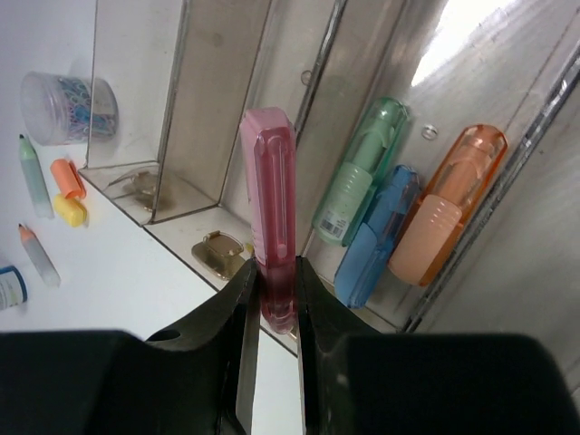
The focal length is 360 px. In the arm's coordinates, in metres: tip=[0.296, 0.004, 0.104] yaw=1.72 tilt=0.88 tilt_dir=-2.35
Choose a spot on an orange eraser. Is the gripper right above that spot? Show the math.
Orange eraser: at (63, 169)
Where the gripper would land: (348, 235)
Error right in the image: about -0.330 m
Error up in the image: about 0.027 m
Image right, in the arm's axes = (cos(yaw), sin(yaw)) = (cos(1.72), sin(1.72)) = (-0.149, 0.989)
Image up, in the arm's axes = (-sin(yaw), cos(yaw)) = (-0.989, -0.149)
Move = error right * image right + error up * image up = -0.330 * (-0.149, 0.989) + 0.027 * (-0.989, -0.149) = (0.022, -0.330) m
New position = tip + move = (0.296, 0.004) + (0.022, -0.330) = (0.318, -0.326) m
Length of the move = sqrt(0.022^2 + (-0.330)^2) = 0.331 m
Lined up (within 0.02 m)? 0.331 >= 0.02, so no
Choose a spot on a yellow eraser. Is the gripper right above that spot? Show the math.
Yellow eraser: at (69, 208)
Where the gripper would land: (348, 235)
Error right in the image: about -0.327 m
Error up in the image: about -0.015 m (measured in the arm's xy plane; from this camera angle, the point appears above the landing spot)
Image right, in the arm's axes = (cos(yaw), sin(yaw)) = (cos(1.72), sin(1.72)) = (-0.149, 0.989)
Image up, in the arm's axes = (-sin(yaw), cos(yaw)) = (-0.989, -0.149)
Move = error right * image right + error up * image up = -0.327 * (-0.149, 0.989) + (-0.015) * (-0.989, -0.149) = (0.064, -0.321) m
New position = tip + move = (0.296, 0.004) + (0.064, -0.321) = (0.360, -0.317) m
Length of the move = sqrt(0.064^2 + (-0.321)^2) = 0.327 m
Lined up (within 0.02 m)? 0.327 >= 0.02, so no
